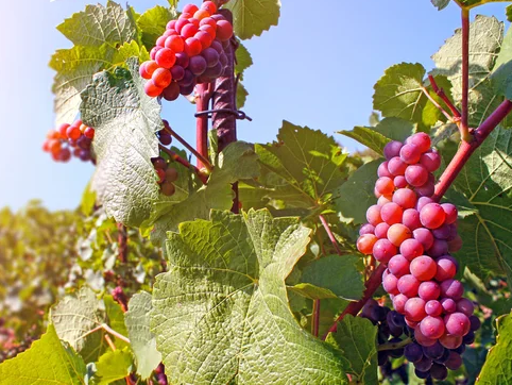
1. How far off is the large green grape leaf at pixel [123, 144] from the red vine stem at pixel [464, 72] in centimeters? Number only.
26.6
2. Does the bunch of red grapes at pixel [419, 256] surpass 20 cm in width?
Nope.
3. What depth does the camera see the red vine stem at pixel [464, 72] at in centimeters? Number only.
52.8
